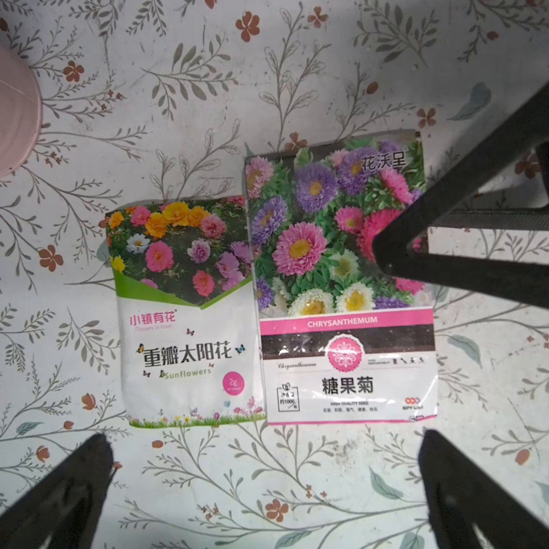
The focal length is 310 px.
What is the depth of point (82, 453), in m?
0.083
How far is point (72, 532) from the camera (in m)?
0.081
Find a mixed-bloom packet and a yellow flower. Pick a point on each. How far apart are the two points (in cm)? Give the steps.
Mixed-bloom packet: pixel (181, 258), depth ≈ 21.4 cm
Yellow flower: pixel (175, 212), depth ≈ 21.1 cm
Difference across the image ≈ 3.0 cm
Depth difference = 21.4 − 21.1 = 0.3 cm
Straight-line distance = √(difference across the image² + depth difference²) = √(3.0² + 0.3²) = 3.0 cm
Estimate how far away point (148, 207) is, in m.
0.214
